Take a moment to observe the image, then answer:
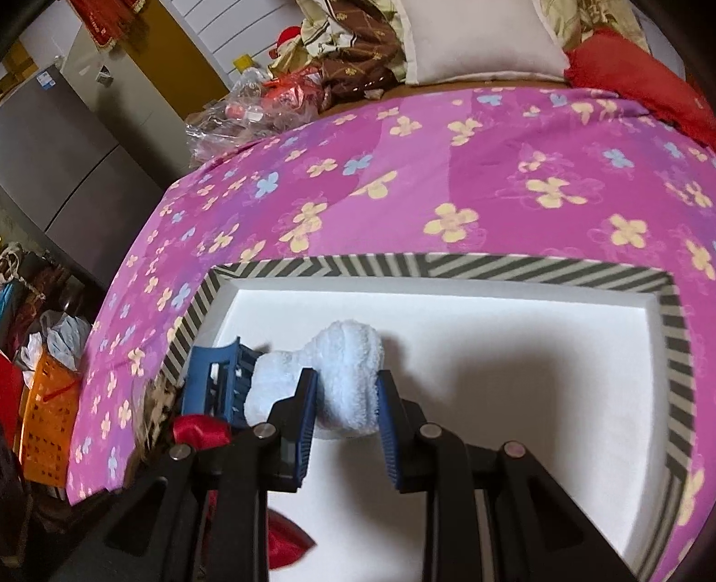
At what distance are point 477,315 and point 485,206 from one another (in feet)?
0.313

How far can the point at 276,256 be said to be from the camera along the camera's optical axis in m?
0.238

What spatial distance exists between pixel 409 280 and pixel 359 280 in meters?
0.032

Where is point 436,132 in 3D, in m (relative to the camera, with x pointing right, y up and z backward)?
(0.090, 0.178, -0.269)

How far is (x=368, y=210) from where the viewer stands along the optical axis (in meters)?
0.221

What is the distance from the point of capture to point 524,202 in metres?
0.180

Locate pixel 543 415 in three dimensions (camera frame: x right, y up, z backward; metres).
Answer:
(0.091, -0.058, -0.103)

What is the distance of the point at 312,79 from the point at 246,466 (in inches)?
31.01

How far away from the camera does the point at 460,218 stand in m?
0.195

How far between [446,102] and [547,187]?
0.737 feet

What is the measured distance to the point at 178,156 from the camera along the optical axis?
3.903ft

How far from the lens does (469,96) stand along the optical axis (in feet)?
1.005

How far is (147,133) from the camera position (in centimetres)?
103.5

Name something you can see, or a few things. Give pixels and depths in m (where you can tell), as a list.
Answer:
- fluffy white bow (351, 359): 0.113 m
- orange basket (49, 418)

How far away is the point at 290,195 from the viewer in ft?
1.032

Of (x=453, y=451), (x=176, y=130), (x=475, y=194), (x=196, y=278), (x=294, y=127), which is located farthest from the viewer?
(x=176, y=130)

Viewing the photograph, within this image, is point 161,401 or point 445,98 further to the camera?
point 445,98

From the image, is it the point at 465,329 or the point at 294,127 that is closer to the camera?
the point at 465,329
